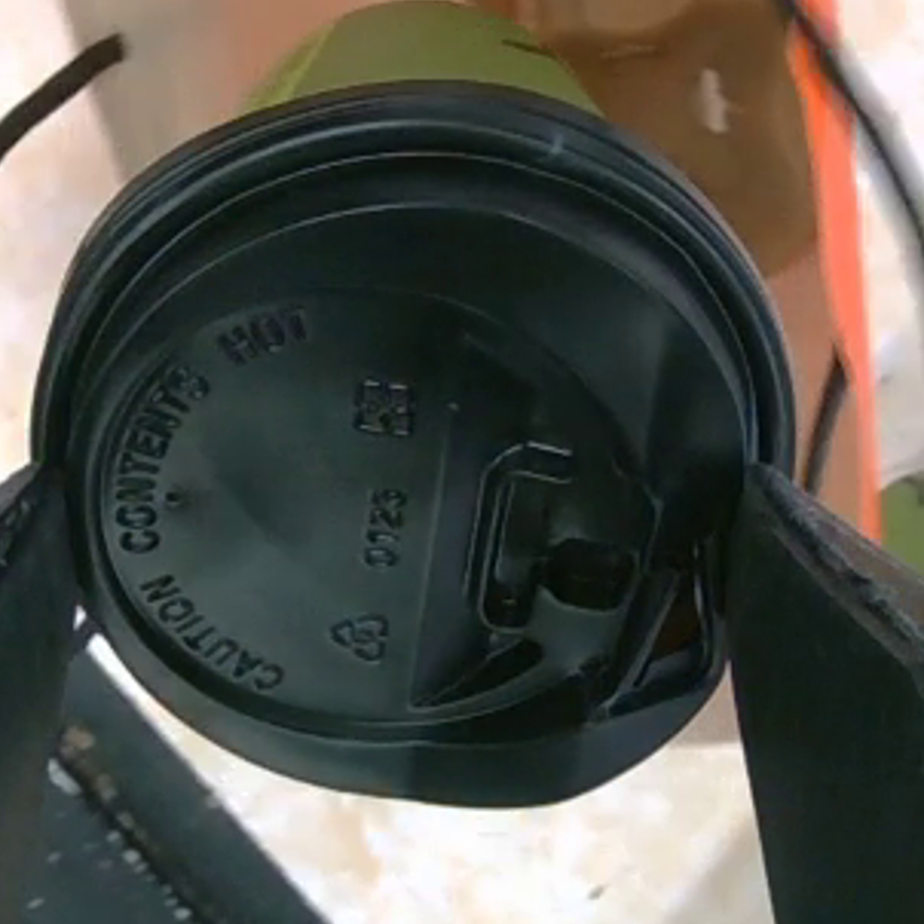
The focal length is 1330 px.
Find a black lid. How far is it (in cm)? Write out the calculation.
Pixel: (417, 387)
Edges: (55, 319), (719, 534)
Span in the image = √((719 - 55)² + (534 - 319)²) = 698 px
True span ≈ 7.4 cm
Depth = focal length × true span / span in the image = 1330 × 7.4 / 698 = 14.1 cm
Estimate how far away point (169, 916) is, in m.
0.48
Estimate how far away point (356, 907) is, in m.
0.50
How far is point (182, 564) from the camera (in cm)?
14.5
